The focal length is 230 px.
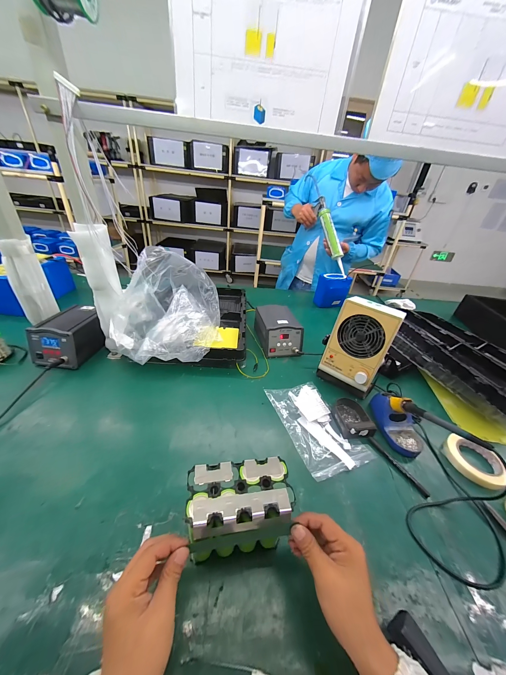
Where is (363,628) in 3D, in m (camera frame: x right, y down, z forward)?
(0.115, 0.303, 0.244)

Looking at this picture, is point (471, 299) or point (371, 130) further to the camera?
point (471, 299)

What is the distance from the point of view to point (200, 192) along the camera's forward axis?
2.470m

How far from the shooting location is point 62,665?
0.850 ft

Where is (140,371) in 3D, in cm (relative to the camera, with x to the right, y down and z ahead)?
(-31.7, 9.6, 65.8)

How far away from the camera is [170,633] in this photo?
0.784ft

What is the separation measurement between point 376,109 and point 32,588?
900 millimetres

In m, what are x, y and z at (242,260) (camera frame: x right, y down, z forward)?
(-0.119, -0.884, 2.692)

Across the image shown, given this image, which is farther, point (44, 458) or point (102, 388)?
point (102, 388)

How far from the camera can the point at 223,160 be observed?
220.7 cm

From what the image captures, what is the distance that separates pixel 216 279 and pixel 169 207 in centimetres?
87.0

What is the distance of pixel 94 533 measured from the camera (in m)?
0.357

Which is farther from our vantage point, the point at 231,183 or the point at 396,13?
the point at 231,183

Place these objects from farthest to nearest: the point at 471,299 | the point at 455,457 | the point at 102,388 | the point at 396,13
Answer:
1. the point at 471,299
2. the point at 102,388
3. the point at 455,457
4. the point at 396,13

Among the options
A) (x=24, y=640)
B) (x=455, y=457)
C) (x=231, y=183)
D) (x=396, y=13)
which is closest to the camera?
(x=24, y=640)

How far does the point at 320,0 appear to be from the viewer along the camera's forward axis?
35.8 centimetres

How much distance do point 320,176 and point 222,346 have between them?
97.6 centimetres

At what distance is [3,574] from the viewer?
1.033 feet

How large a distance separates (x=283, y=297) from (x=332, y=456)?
44.67 inches

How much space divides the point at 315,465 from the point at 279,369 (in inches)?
11.94

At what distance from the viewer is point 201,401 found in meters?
0.593

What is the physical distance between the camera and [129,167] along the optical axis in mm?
2231

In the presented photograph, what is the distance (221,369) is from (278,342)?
7.94 inches
